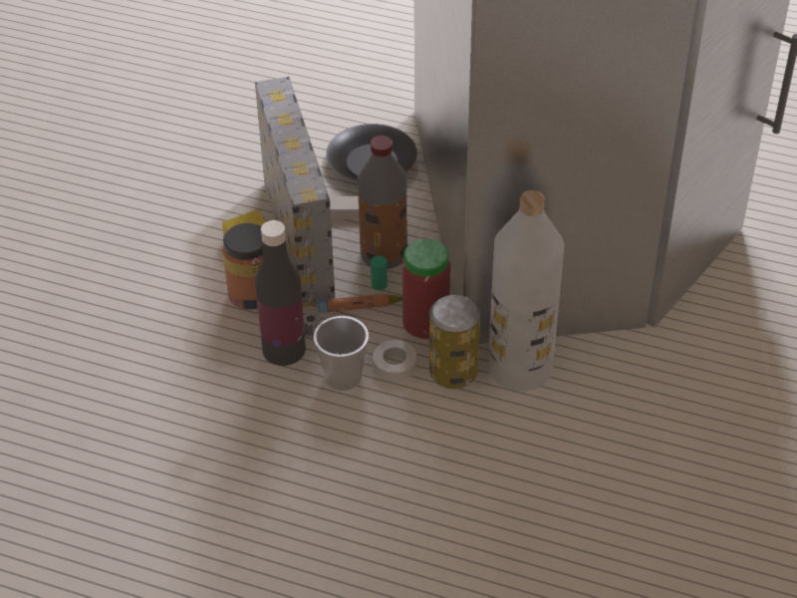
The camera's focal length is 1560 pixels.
Input: What's the range from the camera to the jar at pixel column 423, row 283?
Output: The jar at pixel column 423, row 283 sits 6.8 feet from the camera.
Input: How far off is the surface at column 573, row 209 from whoever took this picture?
Output: The camera is separated from the surface at column 573, row 209 by 6.6 feet.
Input: Less than 3 feet from the camera: is that where the can at pixel column 454, row 341 is?
Output: Nope
Input: Along the viewing direction, how far away is the gear at pixel column 311, row 323?
Output: The gear at pixel column 311, row 323 lies at roughly 7.1 feet from the camera.
